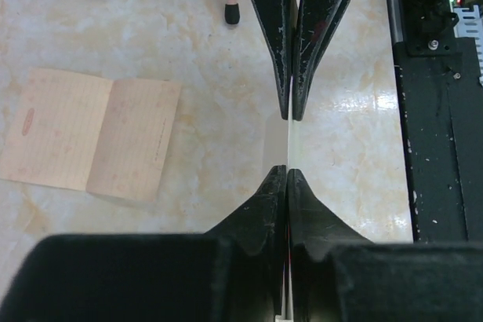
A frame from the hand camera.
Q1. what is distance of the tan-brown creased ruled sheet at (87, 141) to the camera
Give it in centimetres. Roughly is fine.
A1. About 41 centimetres from the camera.

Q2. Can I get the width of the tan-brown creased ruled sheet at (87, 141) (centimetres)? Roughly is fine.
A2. 14 centimetres, roughly.

